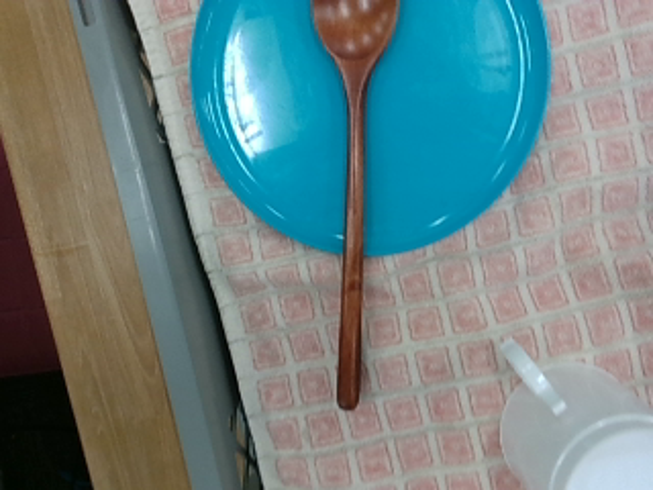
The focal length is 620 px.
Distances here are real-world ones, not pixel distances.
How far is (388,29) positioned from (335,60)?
0.096ft

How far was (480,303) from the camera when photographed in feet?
1.064

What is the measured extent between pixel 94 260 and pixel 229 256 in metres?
0.148

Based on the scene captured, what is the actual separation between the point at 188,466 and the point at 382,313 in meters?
0.125

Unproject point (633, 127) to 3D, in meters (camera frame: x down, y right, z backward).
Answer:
(-0.057, 0.146, -0.310)

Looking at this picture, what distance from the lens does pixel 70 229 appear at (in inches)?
16.94

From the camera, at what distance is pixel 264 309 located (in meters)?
0.340

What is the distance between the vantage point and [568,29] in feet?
1.011

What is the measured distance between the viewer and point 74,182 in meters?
0.426

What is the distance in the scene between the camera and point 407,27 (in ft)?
1.017

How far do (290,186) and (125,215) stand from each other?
8.3cm

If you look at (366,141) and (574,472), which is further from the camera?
(366,141)

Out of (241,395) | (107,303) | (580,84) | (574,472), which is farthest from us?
(107,303)

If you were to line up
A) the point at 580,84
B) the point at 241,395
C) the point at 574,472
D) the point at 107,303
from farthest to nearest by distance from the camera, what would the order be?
1. the point at 107,303
2. the point at 241,395
3. the point at 580,84
4. the point at 574,472

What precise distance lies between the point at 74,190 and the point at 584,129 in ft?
1.061

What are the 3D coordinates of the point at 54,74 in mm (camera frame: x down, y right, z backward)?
(-113, -188, -419)

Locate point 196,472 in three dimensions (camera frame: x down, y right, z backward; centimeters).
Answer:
(11.5, -7.0, -31.6)

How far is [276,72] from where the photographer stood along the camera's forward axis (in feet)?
1.041

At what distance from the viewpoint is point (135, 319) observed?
17.07 inches

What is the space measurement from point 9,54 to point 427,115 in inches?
11.47

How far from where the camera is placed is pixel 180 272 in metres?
0.323

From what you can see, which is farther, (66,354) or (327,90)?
(66,354)
